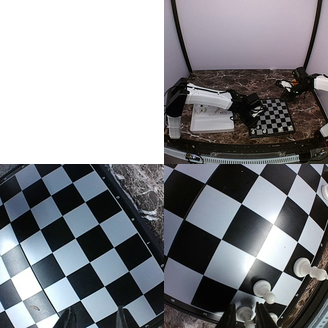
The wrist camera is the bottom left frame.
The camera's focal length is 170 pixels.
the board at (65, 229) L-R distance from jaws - 0.036 metres left
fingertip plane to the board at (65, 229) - 0.115 metres
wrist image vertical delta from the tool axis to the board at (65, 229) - 0.003 metres up
